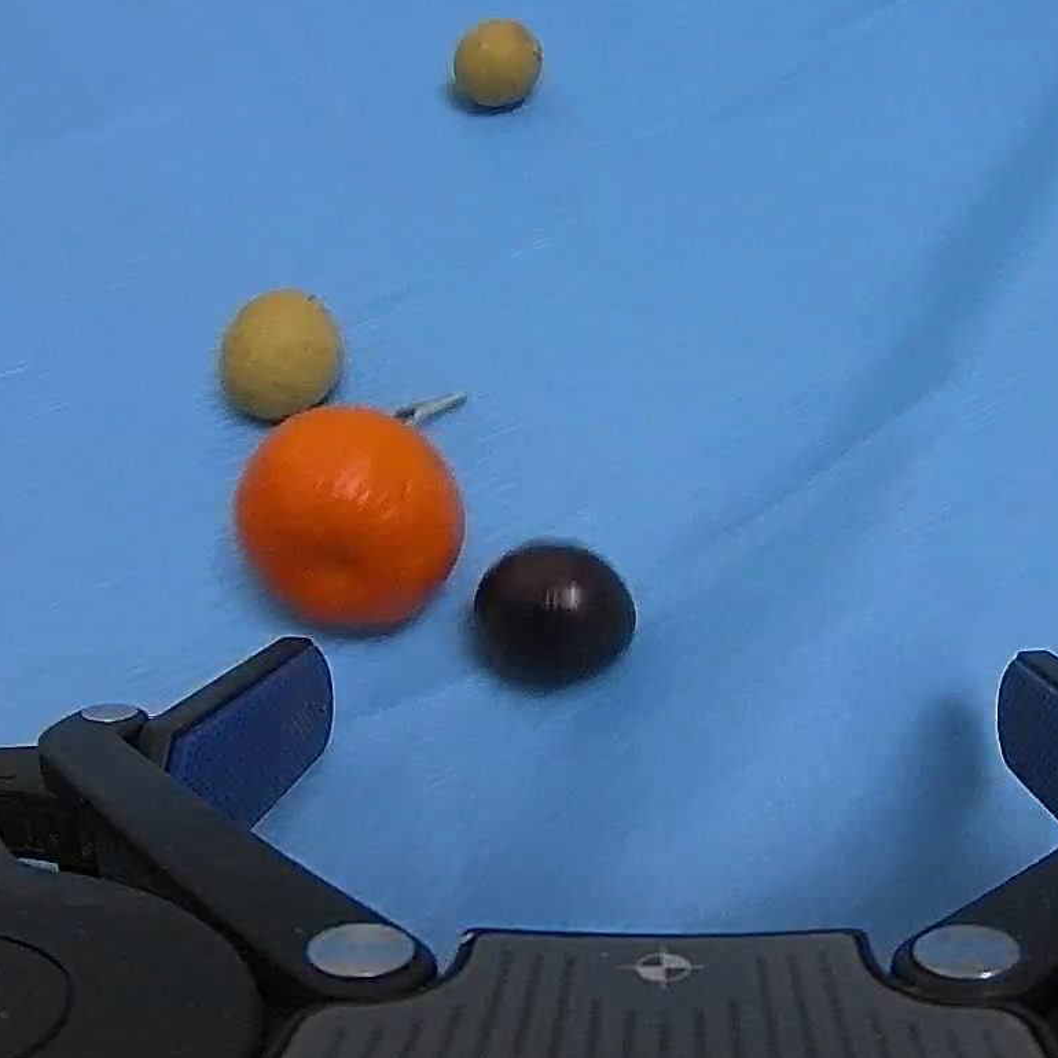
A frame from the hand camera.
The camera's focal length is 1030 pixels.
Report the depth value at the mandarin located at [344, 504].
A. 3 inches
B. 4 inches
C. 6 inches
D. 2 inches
C. 6 inches
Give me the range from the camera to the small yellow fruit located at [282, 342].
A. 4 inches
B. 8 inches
B. 8 inches
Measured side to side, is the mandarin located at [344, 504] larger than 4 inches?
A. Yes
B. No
B. No
